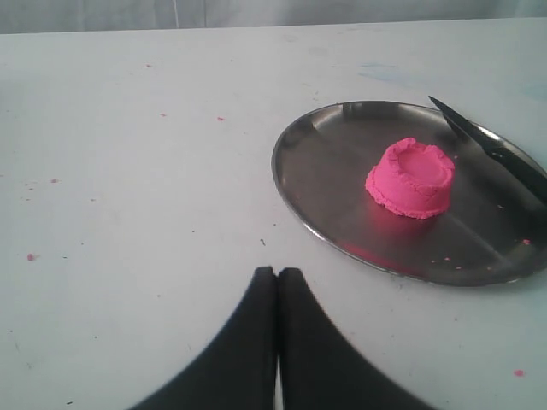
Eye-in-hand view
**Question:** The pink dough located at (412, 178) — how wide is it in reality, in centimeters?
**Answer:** 6.5 cm

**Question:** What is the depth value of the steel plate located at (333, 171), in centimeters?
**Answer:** 40.0 cm

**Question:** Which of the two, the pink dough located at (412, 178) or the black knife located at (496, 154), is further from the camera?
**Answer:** the black knife

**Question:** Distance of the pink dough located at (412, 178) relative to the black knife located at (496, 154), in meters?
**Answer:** 0.125 m

